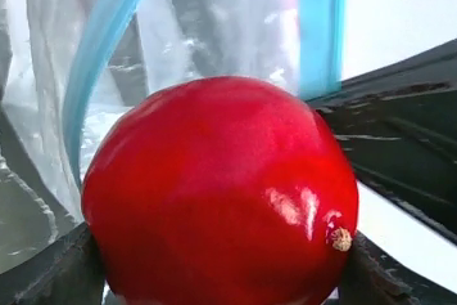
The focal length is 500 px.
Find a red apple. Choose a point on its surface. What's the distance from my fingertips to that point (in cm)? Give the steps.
Where the fingertips would meet: pixel (223, 243), depth ≈ 14.9 cm
Red apple: pixel (220, 210), depth ≈ 11.2 cm
Ahead = object depth - fingertip depth = 11.2 - 14.9 = -3.7 cm
Right of the fingertips ≈ 0.0 cm
Down from the fingertips ≈ -1.2 cm
Total distance = sqrt(ahead^2 + right^2 + down^2) = sqrt((-3.7)^2 + 0.0^2 + (-1.2)^2) = 3.9 cm
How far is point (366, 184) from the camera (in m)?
0.169
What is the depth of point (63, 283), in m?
0.103
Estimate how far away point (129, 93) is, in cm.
36.1
